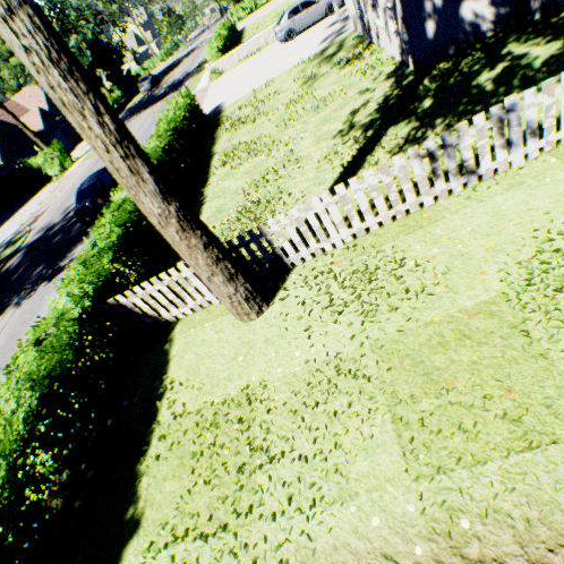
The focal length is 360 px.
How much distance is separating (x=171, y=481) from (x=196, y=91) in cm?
3057

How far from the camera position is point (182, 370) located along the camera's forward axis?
7254mm

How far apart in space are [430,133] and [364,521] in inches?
319

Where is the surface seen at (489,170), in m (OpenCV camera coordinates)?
(3.75, -2.00, 6.37)

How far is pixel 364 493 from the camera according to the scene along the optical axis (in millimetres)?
4154

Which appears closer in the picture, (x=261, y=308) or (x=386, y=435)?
(x=386, y=435)

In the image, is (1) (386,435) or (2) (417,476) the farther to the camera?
(1) (386,435)

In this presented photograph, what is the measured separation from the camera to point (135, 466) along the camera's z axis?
6208mm

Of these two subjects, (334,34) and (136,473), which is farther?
(334,34)

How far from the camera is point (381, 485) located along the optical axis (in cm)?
412

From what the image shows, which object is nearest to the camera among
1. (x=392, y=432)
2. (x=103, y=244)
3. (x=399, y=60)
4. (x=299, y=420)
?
(x=392, y=432)

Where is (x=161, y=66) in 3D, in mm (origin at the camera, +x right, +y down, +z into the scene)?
(-22938, -41312, 70752)

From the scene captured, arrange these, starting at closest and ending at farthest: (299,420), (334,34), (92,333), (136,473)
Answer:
1. (299,420)
2. (136,473)
3. (92,333)
4. (334,34)

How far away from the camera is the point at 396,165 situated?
6242mm

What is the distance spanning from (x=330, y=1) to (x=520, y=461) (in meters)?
27.9

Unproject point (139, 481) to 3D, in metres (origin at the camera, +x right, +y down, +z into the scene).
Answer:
(-2.27, 3.21, 5.91)

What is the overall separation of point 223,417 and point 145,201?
3.62 m

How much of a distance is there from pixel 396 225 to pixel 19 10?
20.2 ft

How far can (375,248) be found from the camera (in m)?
6.84

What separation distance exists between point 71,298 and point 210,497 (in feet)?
15.9

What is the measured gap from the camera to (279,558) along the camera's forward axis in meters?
4.16

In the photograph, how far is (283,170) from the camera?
11.3 metres

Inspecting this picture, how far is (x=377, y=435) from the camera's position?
4.51 metres
